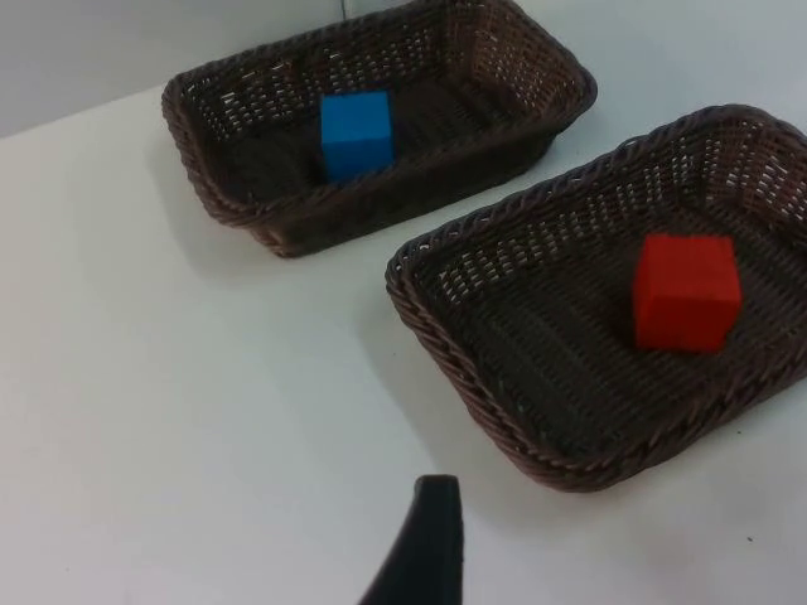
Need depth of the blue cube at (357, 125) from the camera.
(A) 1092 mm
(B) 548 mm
B
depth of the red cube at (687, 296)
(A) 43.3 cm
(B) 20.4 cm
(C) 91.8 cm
A
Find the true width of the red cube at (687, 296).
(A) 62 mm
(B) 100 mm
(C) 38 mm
A
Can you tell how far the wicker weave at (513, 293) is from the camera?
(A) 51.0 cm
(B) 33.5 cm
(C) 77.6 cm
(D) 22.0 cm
A
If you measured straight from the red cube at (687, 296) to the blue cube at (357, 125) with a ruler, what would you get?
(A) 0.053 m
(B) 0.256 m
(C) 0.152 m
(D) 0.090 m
B
